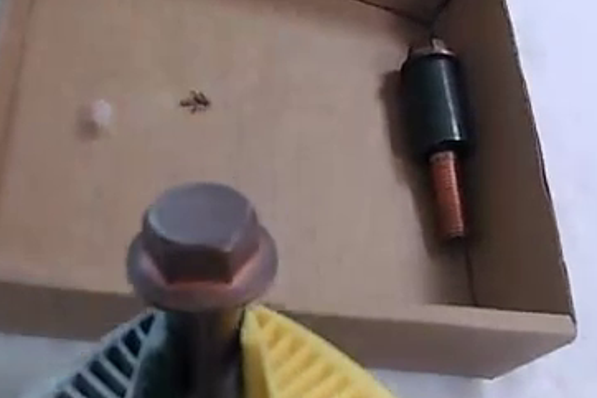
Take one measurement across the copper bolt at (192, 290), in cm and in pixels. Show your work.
Actual size ≈ 1.9 cm
Edge pixels: (127, 261), (241, 312)
Size in the image = √((241 - 127)² + (312 - 261)²) = 125 px
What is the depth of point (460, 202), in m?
0.238
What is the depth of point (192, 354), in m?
0.118
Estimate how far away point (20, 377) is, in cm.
18.0
